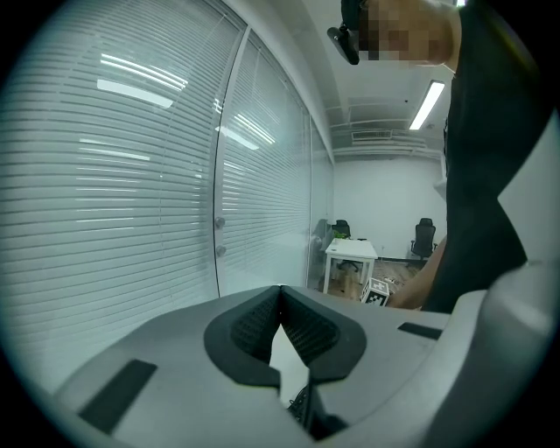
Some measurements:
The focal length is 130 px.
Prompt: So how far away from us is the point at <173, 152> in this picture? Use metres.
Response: Roughly 0.275 metres.

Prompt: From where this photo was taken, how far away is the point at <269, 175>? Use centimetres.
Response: I'd estimate 68.7 centimetres.

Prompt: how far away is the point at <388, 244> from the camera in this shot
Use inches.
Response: About 114.5 inches.

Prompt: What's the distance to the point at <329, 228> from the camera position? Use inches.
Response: Looks like 108.7 inches.

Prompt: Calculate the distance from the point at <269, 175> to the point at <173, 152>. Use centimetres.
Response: Looks like 47.5 centimetres.

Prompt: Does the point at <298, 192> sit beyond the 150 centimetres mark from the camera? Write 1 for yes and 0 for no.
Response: 0

